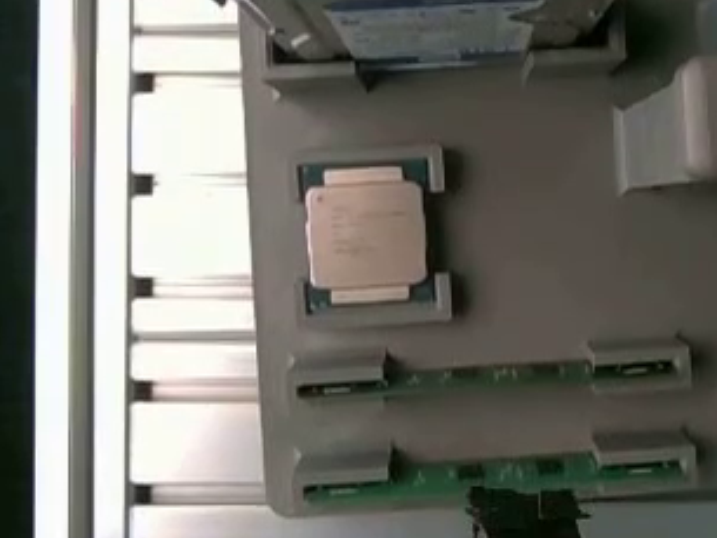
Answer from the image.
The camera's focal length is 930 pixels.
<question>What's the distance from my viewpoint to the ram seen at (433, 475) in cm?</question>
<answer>Roughly 34.8 centimetres.</answer>
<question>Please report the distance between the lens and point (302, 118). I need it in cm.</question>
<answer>Depth: 35.5 centimetres.</answer>
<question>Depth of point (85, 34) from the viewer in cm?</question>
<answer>Somewhere near 37.2 centimetres.</answer>
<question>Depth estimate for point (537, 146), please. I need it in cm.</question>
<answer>The depth is 34.6 centimetres.</answer>
